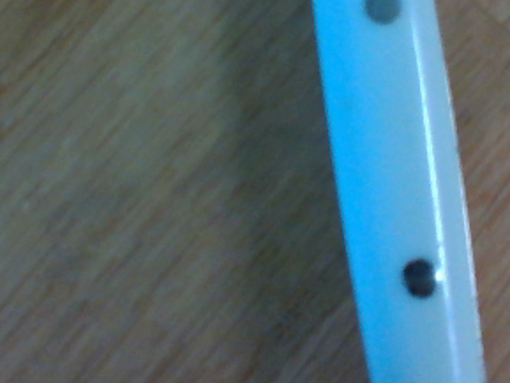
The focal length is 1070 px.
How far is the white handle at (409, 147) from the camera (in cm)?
13.2
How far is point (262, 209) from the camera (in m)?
0.151
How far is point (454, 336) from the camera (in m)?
0.131
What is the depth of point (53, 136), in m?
0.153
